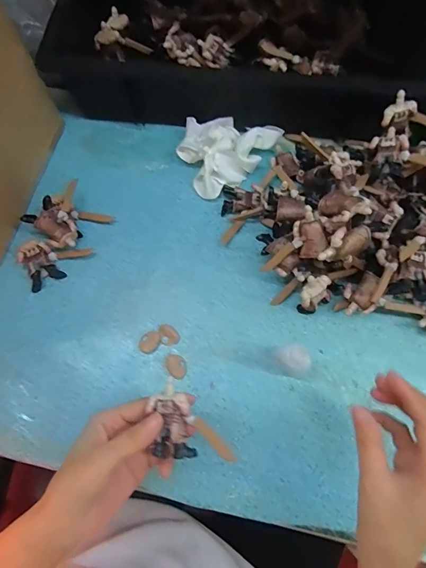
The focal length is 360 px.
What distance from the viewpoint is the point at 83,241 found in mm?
429

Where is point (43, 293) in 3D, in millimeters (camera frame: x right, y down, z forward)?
(-190, 11, 407)

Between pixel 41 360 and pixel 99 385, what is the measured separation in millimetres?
68

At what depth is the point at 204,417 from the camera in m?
0.367

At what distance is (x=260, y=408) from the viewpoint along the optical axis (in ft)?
1.212

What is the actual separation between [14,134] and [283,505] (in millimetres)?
462

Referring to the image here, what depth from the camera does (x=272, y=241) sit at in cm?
37.3

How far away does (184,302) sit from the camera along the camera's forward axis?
0.401 meters

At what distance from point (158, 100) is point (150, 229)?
0.165m

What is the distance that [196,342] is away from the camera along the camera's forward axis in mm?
389

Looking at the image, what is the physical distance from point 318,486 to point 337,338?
0.476 feet

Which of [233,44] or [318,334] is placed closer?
[318,334]

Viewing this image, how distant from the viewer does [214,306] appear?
1.317ft

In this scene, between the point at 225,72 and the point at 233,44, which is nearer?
the point at 225,72

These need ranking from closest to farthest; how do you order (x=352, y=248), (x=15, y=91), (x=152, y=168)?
(x=352, y=248) < (x=15, y=91) < (x=152, y=168)

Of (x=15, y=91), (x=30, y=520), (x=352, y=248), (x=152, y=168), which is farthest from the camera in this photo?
(x=152, y=168)

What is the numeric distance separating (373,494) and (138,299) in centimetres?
27.6

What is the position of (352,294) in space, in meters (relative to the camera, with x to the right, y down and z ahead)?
(0.144, 0.011, 0.376)

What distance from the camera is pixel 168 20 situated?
470mm

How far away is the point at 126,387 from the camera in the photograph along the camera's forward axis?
1.228 feet

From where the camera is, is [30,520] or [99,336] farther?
[99,336]

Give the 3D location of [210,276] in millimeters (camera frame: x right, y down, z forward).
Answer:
(-3, -9, 411)

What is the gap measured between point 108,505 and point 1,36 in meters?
0.419
